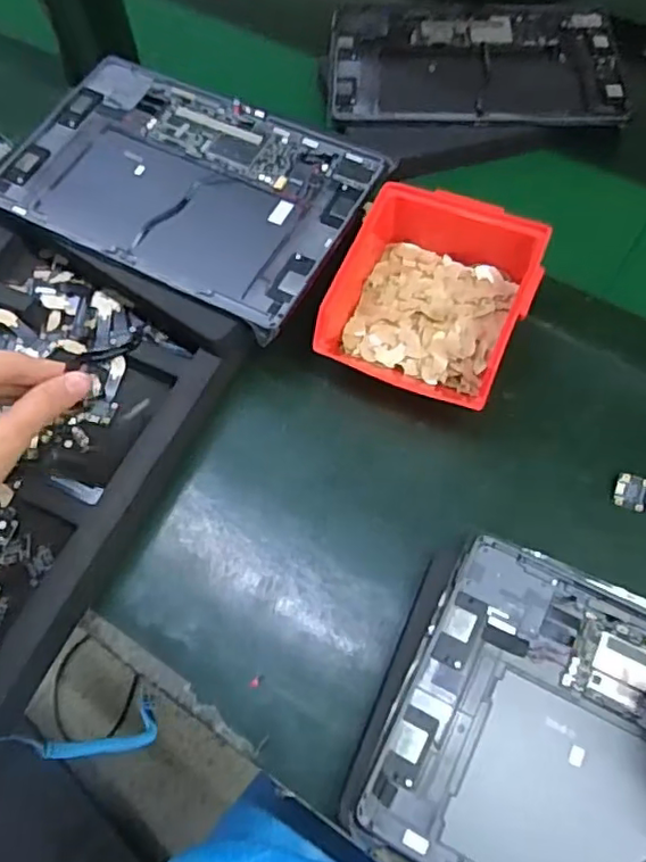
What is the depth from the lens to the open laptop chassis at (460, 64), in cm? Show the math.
Edge pixels: (329, 64), (621, 64)
Real size parallel to the image plane ~ 27.0 cm
Apparent size = 621 - 329 = 292 px
Focal length ~ 660 px
Distance from the camera = focal length * real size / apparent size = 660 * 27.0 / 292 = 61.0 cm
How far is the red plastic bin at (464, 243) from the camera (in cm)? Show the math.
Edge pixels: (470, 198), (392, 386)
Real size parallel to the image plane ~ 14.4 cm
Apparent size = sqrt((470 - 392)**2 + (386 - 198)**2) = 204 px
Distance from the camera = focal length * real size / apparent size = 660 * 14.4 / 204 = 46.6 cm
